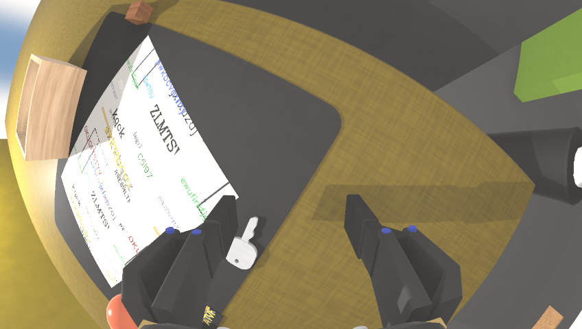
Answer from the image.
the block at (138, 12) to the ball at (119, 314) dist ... 34.5 cm
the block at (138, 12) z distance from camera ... 16.7 cm
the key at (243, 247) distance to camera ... 17.6 cm
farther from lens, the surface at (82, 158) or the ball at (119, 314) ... the surface at (82, 158)
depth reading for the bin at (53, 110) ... 17.9 cm
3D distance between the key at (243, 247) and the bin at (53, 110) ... 33.1 cm
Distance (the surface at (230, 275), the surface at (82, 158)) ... 27.0 cm
